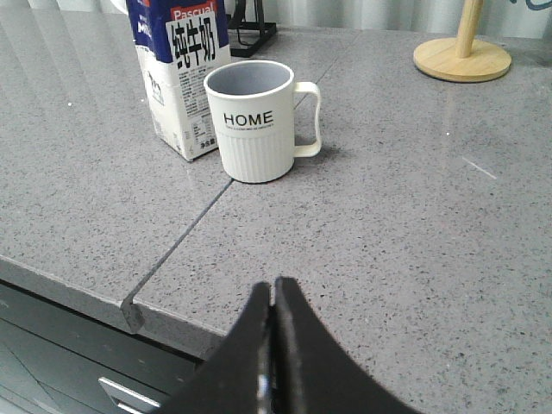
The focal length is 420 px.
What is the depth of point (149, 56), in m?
0.41
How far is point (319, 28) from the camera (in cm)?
76.1
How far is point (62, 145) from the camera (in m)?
0.52
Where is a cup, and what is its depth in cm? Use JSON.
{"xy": [257, 121], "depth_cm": 37.5}
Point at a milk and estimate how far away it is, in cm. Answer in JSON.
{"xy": [179, 70], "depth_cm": 39.7}
